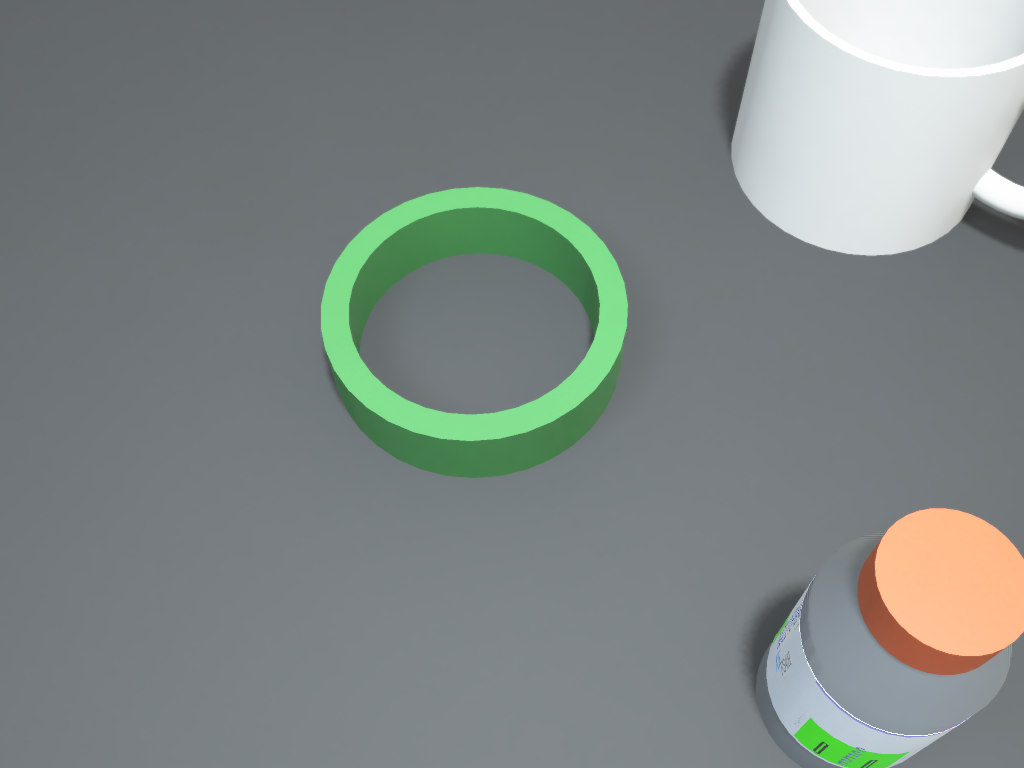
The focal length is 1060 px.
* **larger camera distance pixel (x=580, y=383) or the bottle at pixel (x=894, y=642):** pixel (x=580, y=383)
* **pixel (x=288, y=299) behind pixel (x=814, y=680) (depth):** 11.8 centimetres
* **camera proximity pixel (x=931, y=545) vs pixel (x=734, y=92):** pixel (x=931, y=545)
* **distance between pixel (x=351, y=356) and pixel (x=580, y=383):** 6.8 centimetres
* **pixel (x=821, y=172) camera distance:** 33.2 centimetres
